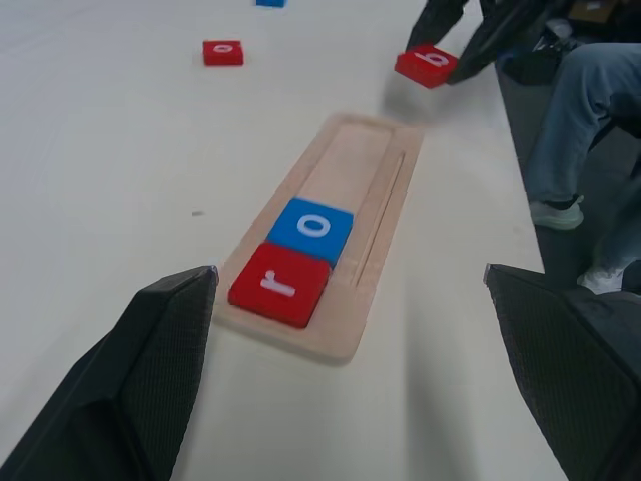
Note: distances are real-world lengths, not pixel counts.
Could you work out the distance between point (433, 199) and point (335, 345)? around 4.2 inches
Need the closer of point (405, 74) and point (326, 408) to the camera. point (326, 408)
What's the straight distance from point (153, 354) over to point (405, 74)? around 8.4 inches
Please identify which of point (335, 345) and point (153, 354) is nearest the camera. point (153, 354)
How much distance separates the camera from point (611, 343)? around 2.5 inches
